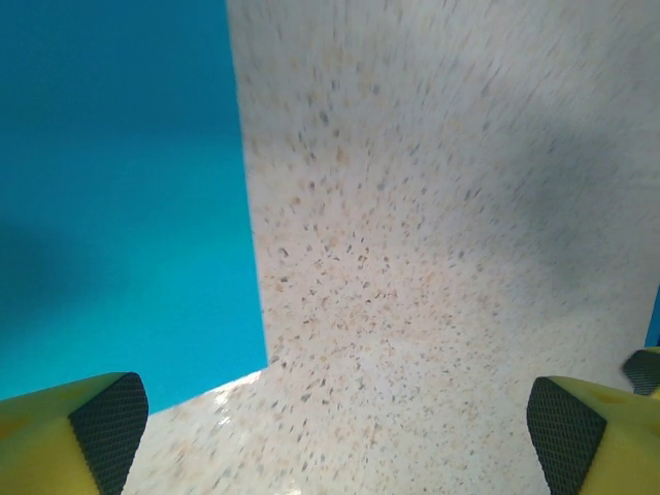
<question>Is the point at (87, 144) farther from the camera than the speckled beige table at (443, 206)?
A: Yes B: No</question>
<answer>B</answer>
<question>Is the point at (134, 132) set back farther from the camera than the point at (252, 343)?
A: No B: Yes</question>
<answer>A</answer>
<question>What depth does the camera see the point at (608, 267) at?
A: 200 mm B: 354 mm</question>
<answer>B</answer>
<question>How much distance separates the camera from the point at (22, 408)?
A: 148 mm B: 72 mm</question>
<answer>B</answer>
<question>Depth estimate for the point at (284, 217), please.
A: 92 mm B: 147 mm</question>
<answer>B</answer>
<question>Where along the depth axis is the point at (306, 374), counting from the camera?
A: 523 mm B: 168 mm C: 296 mm D: 95 mm</question>
<answer>B</answer>
